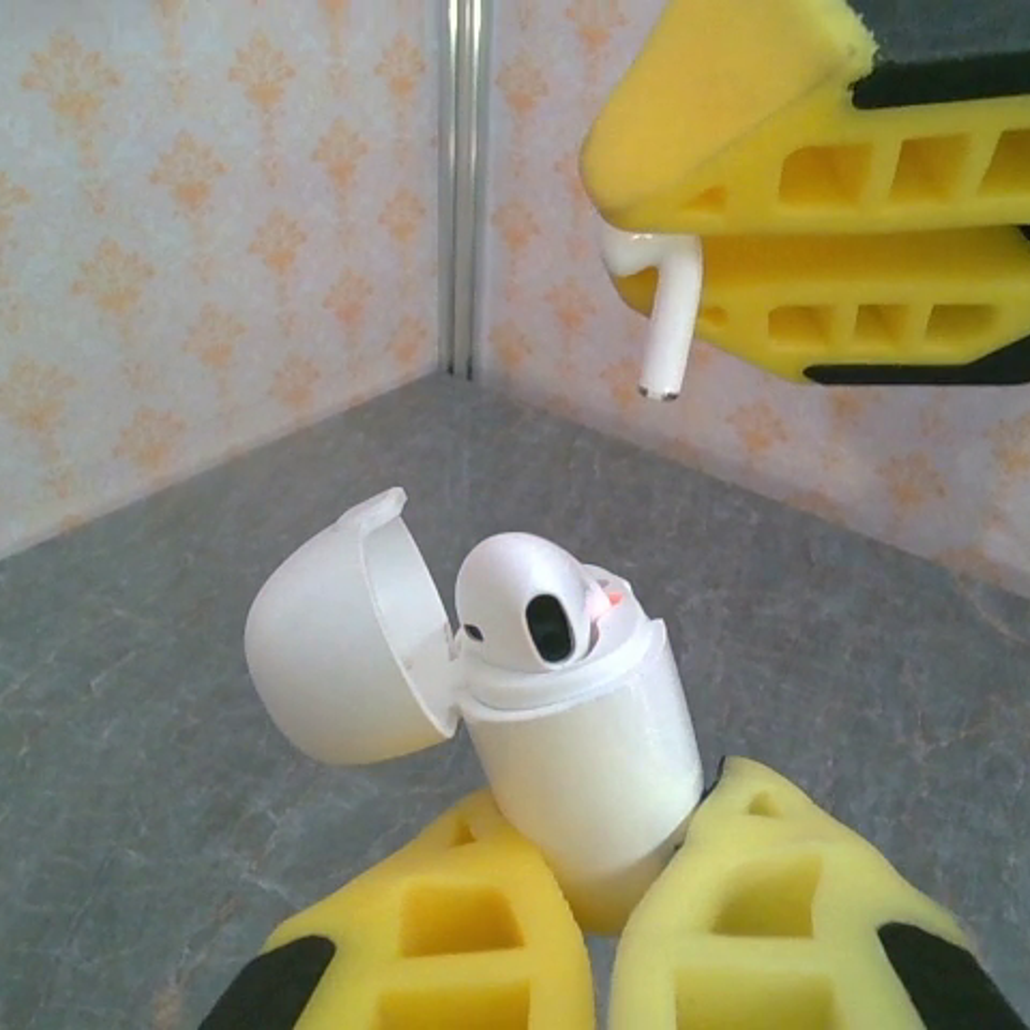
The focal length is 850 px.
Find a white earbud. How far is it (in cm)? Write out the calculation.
Position in the image: (531, 601)
Edges: (460, 575), (594, 638)
Size in pixels = sqrt((594 - 460)^2 + (638 - 575)^2) = 148 px
Physical size ≈ 1.3 cm
Distance = focal length * physical size / size in pixels = 850 * 1.3 / 148 = 7.5 cm
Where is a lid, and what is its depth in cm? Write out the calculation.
Position in the image: (348, 631)
Edges: (312, 540), (388, 756)
Size in pixels = sqrt((388 - 312)^2 + (756 - 540)^2) = 229 px
Physical size ≈ 2.0 cm
Distance = focal length * physical size / size in pixels = 850 * 2.0 / 229 = 7.4 cm
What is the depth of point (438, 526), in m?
0.653
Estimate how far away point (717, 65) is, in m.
0.099
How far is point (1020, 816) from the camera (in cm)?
47.2
